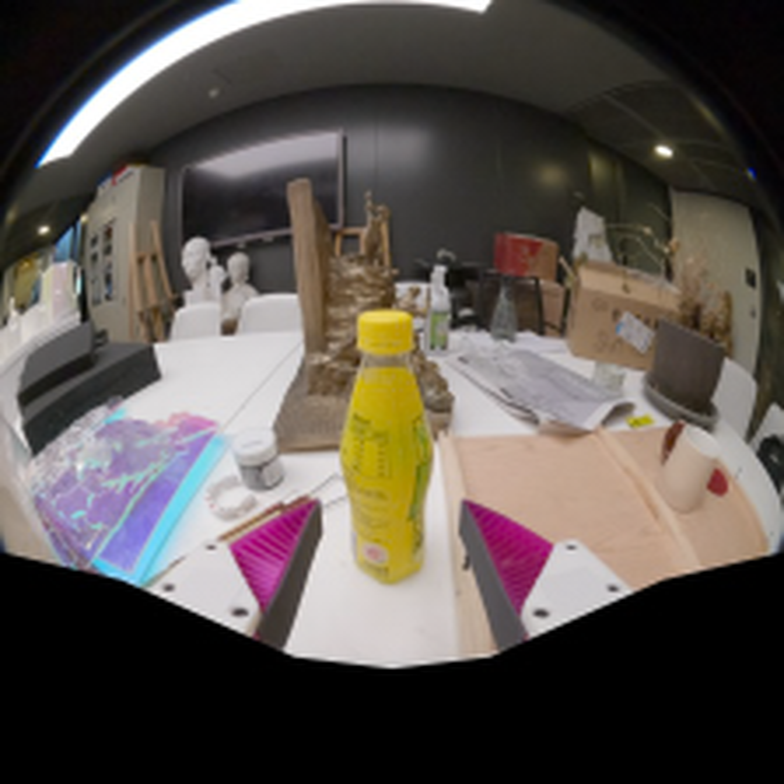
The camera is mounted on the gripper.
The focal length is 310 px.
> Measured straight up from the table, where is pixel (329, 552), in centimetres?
0.0
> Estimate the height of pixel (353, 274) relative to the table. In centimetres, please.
21.9
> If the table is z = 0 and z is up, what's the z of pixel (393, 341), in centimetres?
21.2
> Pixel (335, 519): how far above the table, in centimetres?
0.0
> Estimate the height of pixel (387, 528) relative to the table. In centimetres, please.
8.5
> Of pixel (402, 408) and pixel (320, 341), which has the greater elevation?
pixel (402, 408)
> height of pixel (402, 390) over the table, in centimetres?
18.3
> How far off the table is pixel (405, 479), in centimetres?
12.9
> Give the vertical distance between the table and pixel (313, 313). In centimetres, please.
16.5
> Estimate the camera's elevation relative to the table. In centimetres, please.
25.9
